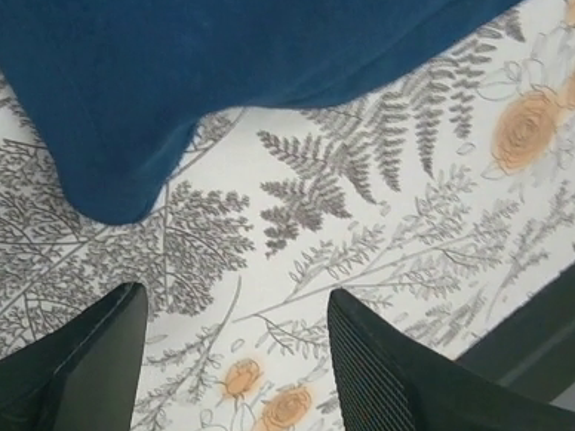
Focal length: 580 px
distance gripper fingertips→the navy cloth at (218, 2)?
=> 87 millimeters
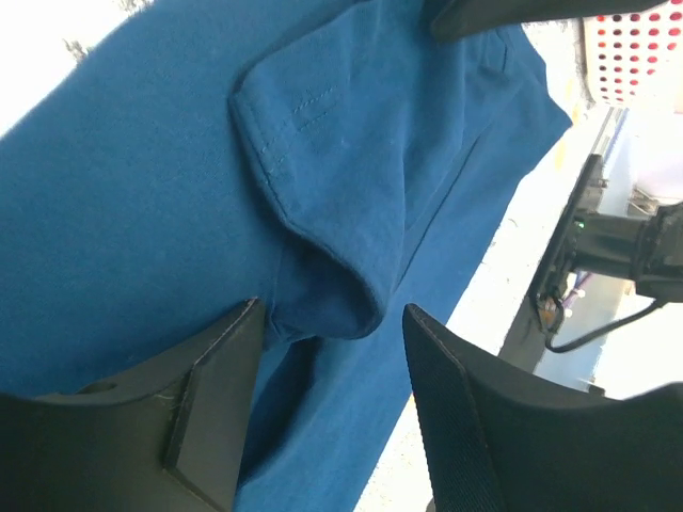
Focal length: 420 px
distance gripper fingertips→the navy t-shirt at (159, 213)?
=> 66 millimeters
